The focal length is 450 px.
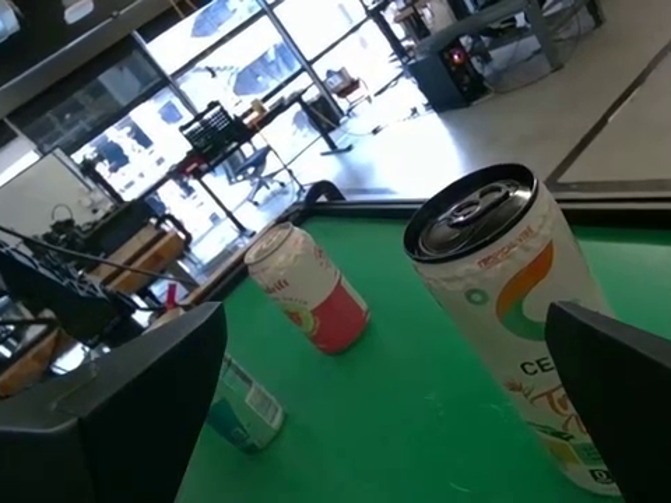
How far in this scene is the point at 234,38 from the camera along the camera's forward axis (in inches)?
159.32

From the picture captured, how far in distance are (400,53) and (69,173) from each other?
2.89 metres

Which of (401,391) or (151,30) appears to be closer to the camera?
(401,391)

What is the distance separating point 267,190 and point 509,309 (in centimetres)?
385.9

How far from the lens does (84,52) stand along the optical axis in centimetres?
376.5

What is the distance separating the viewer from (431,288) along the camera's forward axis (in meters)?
0.17

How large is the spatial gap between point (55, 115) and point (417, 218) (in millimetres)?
4383

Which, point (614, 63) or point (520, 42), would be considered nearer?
point (614, 63)

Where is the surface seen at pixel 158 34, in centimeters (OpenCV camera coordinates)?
(-149.1, -183.7, 389.8)

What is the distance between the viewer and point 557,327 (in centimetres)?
10.2

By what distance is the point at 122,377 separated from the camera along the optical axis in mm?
70

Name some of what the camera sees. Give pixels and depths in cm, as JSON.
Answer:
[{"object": "dark lid", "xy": [502, 200], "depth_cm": 16.0}]

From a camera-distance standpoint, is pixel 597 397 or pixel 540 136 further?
pixel 540 136

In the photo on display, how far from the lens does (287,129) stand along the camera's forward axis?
13.451 ft

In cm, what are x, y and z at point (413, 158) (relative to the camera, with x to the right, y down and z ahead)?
(55.4, -65.9, 321.7)

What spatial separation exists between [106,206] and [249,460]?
149.86 inches

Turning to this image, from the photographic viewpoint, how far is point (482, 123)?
9.803 ft

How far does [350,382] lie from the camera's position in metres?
0.41
